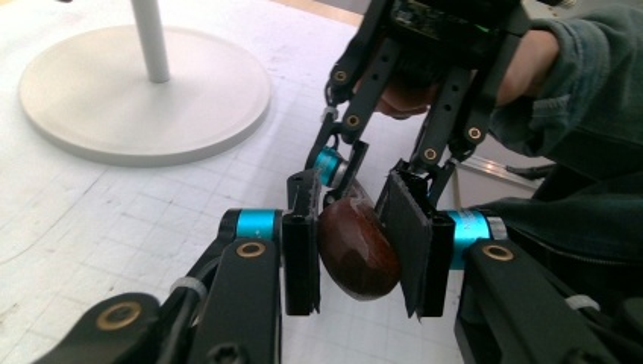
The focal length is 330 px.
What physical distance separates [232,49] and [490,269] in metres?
0.366

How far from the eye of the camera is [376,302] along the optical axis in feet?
0.718

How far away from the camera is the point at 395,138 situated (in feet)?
1.113

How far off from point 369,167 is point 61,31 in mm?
352

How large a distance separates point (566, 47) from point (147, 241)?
0.306 m

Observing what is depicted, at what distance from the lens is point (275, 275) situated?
0.063 meters

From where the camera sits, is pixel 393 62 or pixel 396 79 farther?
pixel 396 79

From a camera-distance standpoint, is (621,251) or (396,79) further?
(621,251)

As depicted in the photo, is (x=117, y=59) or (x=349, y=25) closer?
(x=117, y=59)

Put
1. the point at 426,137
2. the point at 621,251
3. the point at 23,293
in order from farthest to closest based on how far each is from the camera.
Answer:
the point at 621,251
the point at 23,293
the point at 426,137

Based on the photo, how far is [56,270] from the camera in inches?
7.57

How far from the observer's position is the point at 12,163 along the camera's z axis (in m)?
0.233

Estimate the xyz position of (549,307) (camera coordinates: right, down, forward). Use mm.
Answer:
(39, 21, 55)

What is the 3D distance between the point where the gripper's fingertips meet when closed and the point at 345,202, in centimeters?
1.9

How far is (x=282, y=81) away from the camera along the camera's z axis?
36.6 centimetres

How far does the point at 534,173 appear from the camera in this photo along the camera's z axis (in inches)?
54.75

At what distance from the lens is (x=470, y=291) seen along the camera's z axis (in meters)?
0.073

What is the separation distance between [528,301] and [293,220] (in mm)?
49

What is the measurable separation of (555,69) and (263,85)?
0.247m

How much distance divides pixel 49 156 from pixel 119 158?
0.165 feet

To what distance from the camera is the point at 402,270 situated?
88mm

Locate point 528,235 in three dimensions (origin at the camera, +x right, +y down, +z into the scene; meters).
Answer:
(0.223, 0.058, 0.354)

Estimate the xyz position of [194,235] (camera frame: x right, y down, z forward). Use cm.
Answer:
(-8.7, 3.7, 22.4)

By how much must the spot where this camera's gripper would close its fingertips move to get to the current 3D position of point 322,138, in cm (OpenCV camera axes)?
(-0.9, -2.8, 4.1)

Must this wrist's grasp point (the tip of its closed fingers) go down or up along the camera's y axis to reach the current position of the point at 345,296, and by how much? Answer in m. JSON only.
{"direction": "down", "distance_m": 0.068}

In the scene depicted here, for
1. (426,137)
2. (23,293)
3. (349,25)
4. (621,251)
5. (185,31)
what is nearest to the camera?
(426,137)

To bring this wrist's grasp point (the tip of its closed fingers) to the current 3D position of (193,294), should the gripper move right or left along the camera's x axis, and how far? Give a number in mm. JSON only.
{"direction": "left", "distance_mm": 36}
